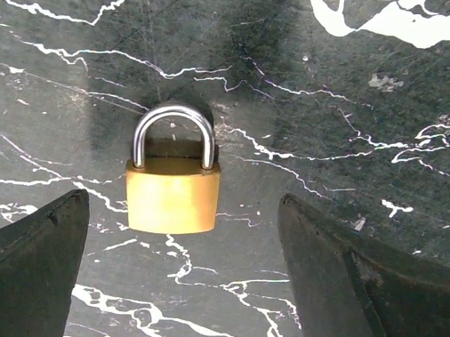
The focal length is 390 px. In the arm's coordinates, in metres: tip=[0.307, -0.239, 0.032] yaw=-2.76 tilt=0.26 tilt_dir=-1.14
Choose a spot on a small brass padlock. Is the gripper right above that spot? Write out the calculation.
Small brass padlock: at (172, 182)
Going straight down, the gripper lands at: (181, 198)
Offset right in the image ≈ -0.003 m
Offset up in the image ≈ 0.008 m
Image right, in the arm's axes = (cos(yaw), sin(yaw)) = (cos(-2.76), sin(-2.76)) = (-0.928, -0.372)
Image up, in the arm's axes = (-sin(yaw), cos(yaw)) = (0.372, -0.928)
Move = offset right × image right + offset up × image up = -0.003 × (-0.928, -0.372) + 0.008 × (0.372, -0.928) = (0.006, -0.006) m
Target = tip + move = (0.307, -0.239) + (0.006, -0.006) = (0.313, -0.245) m
Length of the move = √(0.006² + (-0.006)²) = 0.008 m
Lined up (within 0.02 m)? 0.008 < 0.02, so yes
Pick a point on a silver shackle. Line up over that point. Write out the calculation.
Silver shackle: at (170, 108)
Going straight down, the gripper lands at: (181, 198)
Offset right in the image ≈ -0.004 m
Offset up in the image ≈ 0.034 m
Image right, in the arm's axes = (cos(yaw), sin(yaw)) = (cos(-2.76), sin(-2.76)) = (-0.928, -0.372)
Image up, in the arm's axes = (-sin(yaw), cos(yaw)) = (0.372, -0.928)
Move = offset right × image right + offset up × image up = -0.004 × (-0.928, -0.372) + 0.034 × (0.372, -0.928) = (0.016, -0.030) m
Target = tip + move = (0.307, -0.239) + (0.016, -0.030) = (0.323, -0.269) m
Length of the move = √(0.016² + (-0.030)²) = 0.034 m
Lined up before the move (within 0.02 m)? 0.034 ≥ 0.02, so no
